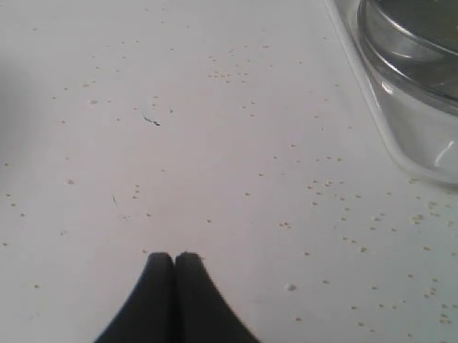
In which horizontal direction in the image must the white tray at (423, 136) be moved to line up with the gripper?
left
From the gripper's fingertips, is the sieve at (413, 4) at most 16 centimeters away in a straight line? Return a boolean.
false
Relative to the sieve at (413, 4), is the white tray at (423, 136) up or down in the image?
down
